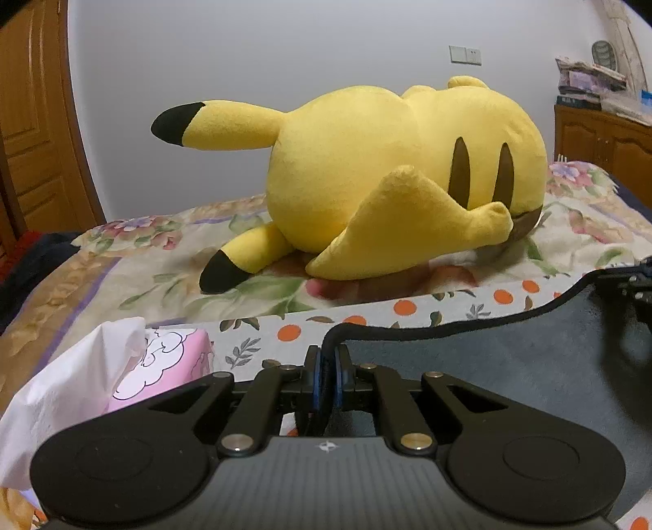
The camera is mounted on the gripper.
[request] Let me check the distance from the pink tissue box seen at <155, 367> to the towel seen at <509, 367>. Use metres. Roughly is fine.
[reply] 0.24
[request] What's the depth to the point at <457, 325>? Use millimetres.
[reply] 227
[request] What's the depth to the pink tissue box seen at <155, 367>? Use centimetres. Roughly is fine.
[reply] 16
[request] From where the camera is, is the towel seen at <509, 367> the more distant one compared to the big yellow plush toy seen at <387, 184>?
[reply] nope
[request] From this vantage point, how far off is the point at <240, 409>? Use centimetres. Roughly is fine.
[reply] 7
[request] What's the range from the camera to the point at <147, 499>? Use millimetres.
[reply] 36
